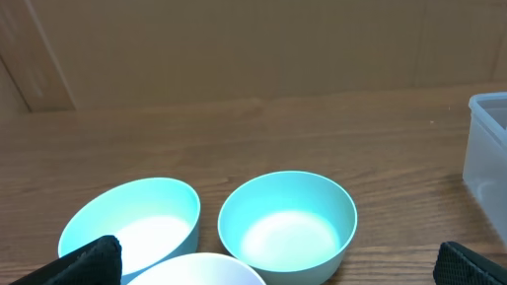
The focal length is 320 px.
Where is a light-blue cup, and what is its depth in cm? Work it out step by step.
Pixel: (287, 216)
Edges: (245, 183), (338, 267)
Size in pixels = sqrt((338 - 245)^2 + (267 - 183)^2) = 125 px
Real size: about 11.7 cm
Depth = focal length * real size / size in pixels = 320 * 11.7 / 125 = 30.0 cm
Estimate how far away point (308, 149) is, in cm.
45.0
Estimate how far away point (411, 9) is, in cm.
53.1
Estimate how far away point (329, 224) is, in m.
0.312
